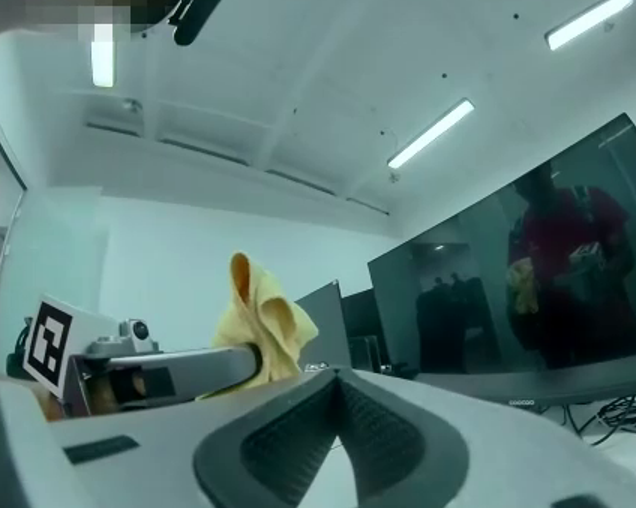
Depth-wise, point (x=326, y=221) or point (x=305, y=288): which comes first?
point (x=305, y=288)
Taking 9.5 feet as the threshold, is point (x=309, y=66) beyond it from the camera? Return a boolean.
false
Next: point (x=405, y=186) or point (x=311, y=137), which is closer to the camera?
point (x=311, y=137)
